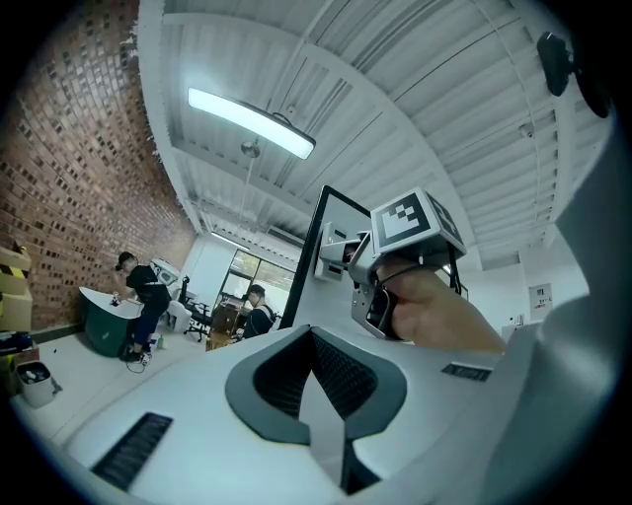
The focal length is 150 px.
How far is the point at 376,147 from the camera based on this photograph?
4.134 feet

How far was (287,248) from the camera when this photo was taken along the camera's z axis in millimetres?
3578

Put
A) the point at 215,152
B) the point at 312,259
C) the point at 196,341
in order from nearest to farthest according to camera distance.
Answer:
the point at 312,259 < the point at 215,152 < the point at 196,341

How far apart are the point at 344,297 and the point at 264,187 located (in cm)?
213.9

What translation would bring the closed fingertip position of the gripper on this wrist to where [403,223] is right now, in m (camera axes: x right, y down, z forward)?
(0.083, -0.076, 0.024)

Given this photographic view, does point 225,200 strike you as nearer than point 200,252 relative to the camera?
Yes

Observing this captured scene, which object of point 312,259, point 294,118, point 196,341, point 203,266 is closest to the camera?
point 312,259

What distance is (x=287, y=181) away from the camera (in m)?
2.04

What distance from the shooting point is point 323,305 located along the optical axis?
30.2cm

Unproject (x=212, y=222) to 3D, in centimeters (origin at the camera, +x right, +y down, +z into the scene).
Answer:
(-281.1, -66.8, 377.8)

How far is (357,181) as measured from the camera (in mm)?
1726

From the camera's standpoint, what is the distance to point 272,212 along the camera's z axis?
9.450ft

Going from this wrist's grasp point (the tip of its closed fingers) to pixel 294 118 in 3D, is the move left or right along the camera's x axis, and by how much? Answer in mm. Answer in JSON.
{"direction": "left", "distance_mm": 173}

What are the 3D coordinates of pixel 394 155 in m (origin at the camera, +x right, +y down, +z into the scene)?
(0.841, -0.922, 1.266)

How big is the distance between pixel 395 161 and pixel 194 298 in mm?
5004

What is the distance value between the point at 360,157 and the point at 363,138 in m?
0.22

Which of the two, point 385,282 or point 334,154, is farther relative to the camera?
point 334,154

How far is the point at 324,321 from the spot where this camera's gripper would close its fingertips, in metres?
0.21

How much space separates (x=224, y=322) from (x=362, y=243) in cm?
245.0

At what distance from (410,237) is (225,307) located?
249.4 cm

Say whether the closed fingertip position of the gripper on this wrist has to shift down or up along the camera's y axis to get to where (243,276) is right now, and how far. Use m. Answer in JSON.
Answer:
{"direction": "down", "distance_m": 0.818}

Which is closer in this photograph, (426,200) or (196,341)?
(426,200)

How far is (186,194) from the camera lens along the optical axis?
8.067 feet

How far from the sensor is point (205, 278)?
3.60 m

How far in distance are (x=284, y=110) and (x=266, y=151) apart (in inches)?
23.56

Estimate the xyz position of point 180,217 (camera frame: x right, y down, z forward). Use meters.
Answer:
(-2.901, -0.627, 2.640)

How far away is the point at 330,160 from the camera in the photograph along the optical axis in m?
1.56
